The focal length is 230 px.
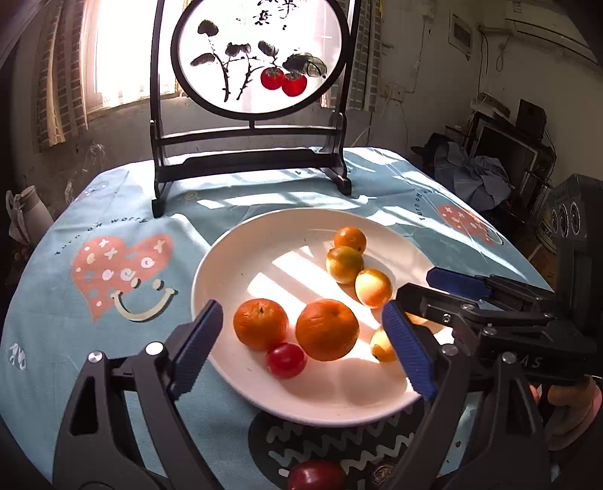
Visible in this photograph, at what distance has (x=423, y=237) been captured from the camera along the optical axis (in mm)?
324

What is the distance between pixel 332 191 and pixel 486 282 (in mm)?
328

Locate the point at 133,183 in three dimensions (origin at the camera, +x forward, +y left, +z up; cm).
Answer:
(39.3, 36.2, 12.0)

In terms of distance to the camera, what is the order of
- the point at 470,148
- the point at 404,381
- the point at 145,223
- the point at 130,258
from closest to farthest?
1. the point at 404,381
2. the point at 130,258
3. the point at 145,223
4. the point at 470,148

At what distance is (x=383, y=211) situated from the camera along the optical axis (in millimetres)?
378

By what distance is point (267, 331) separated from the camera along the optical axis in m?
0.164

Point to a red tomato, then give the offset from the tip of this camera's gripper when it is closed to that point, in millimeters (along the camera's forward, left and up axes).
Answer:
(285, 360), offset (21, 11, -53)

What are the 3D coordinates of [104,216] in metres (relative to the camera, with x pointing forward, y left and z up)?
(0.291, 0.339, 0.038)

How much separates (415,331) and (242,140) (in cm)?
98.2

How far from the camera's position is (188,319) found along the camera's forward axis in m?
0.195

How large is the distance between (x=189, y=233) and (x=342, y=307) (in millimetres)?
230

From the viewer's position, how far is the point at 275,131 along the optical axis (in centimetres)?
38.5

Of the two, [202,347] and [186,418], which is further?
[186,418]

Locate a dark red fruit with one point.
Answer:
(317,475)

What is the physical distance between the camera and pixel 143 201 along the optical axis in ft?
1.132

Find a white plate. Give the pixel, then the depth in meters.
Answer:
(241, 260), 0.248 meters

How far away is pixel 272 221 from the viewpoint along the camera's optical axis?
0.940 ft

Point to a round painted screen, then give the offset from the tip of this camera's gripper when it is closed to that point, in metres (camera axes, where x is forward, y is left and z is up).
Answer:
(260,57), offset (0.161, 0.068, 0.336)

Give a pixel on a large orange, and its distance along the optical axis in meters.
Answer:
(326, 329), 0.138 meters

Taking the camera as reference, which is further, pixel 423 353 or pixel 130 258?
pixel 130 258

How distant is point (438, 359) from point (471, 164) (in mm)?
1342

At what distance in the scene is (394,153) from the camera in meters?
0.653
